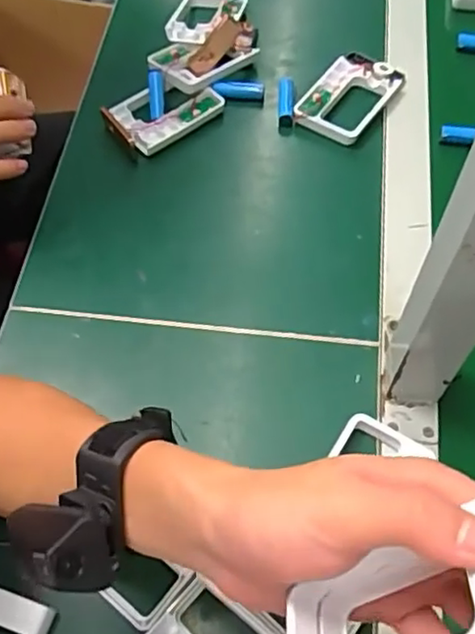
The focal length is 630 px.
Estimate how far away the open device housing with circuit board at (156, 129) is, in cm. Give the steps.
Edges: (122, 140), (212, 89)
True span ~ 9.9 cm
Span in the image = sqrt((212 - 122)**2 + (140 - 89)**2) = 103 px
Distance from the camera = focal length * true span / span in the image = 630 * 9.9 / 103 = 60.6 cm
